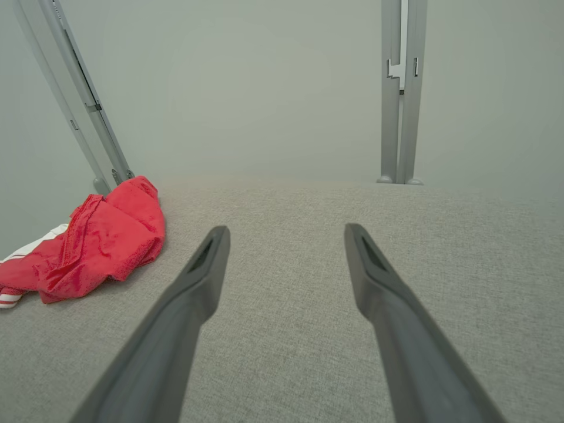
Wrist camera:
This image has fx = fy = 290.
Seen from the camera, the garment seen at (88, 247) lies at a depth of 32.9 centimetres.
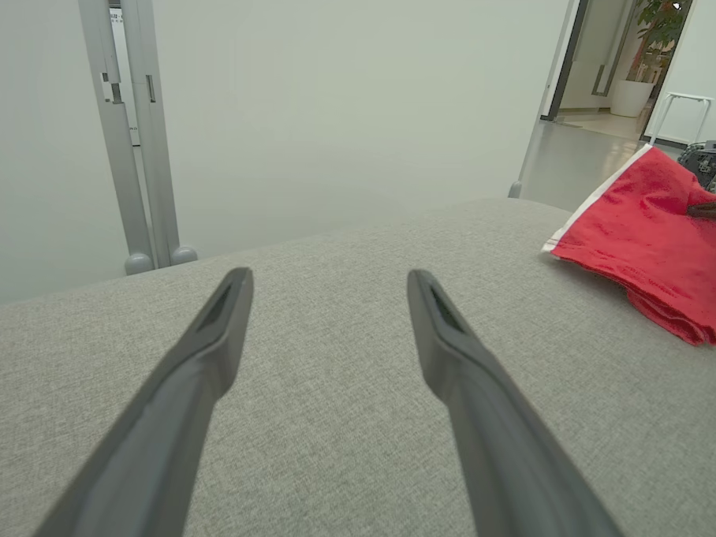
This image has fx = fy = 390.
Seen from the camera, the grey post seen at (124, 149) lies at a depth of 50.4 centimetres.
